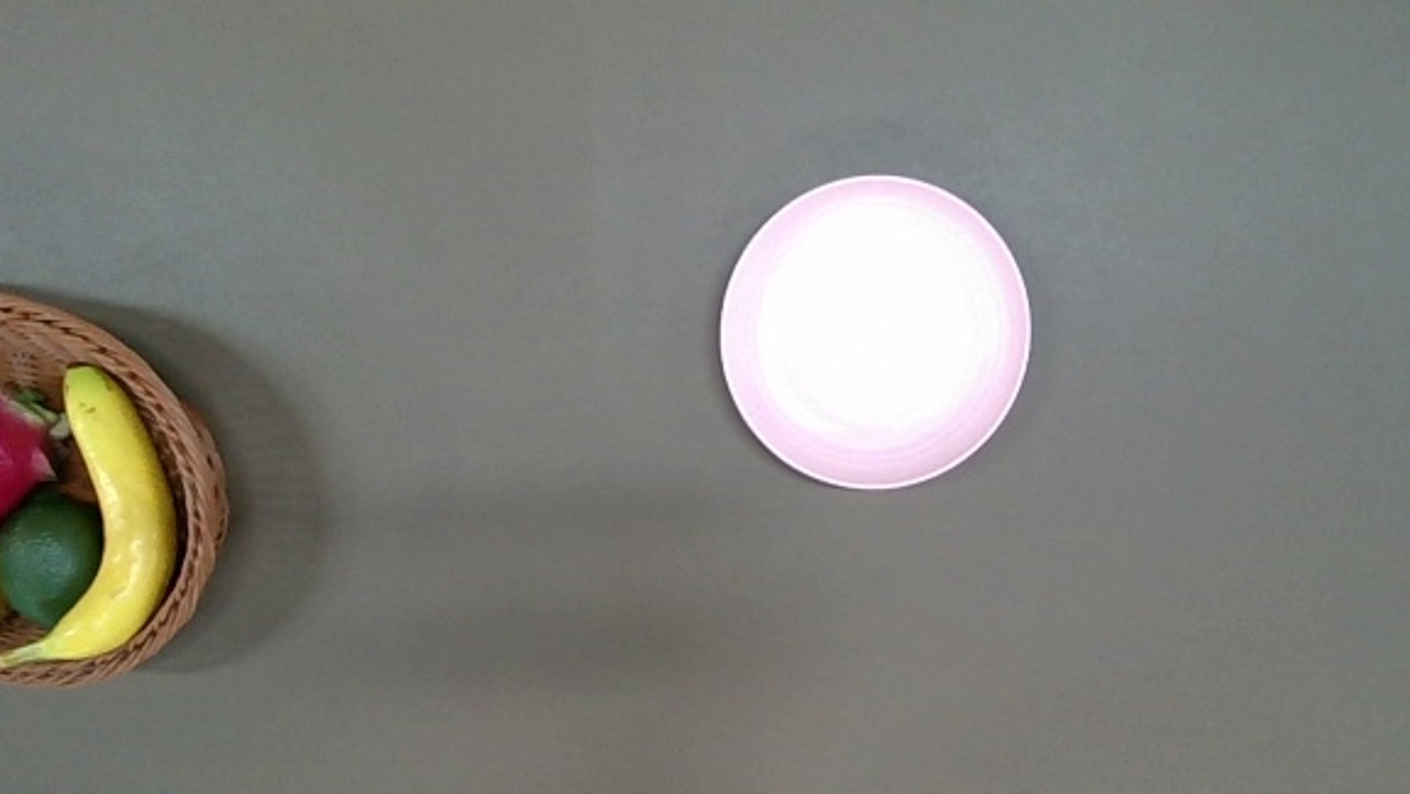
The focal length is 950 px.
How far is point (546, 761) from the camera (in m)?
0.68
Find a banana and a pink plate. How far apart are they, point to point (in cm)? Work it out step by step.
Banana: at (118, 514), depth ≈ 57.4 cm
Pink plate: at (878, 333), depth ≈ 61.5 cm
Difference across the image ≈ 48.4 cm
Depth difference = 61.5 − 57.4 = 4.1 cm
Distance = √(difference across the image² + depth difference²) = √(48.4² + 4.1²) = 48.6 cm
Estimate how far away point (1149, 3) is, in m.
0.58
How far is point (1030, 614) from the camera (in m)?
0.66
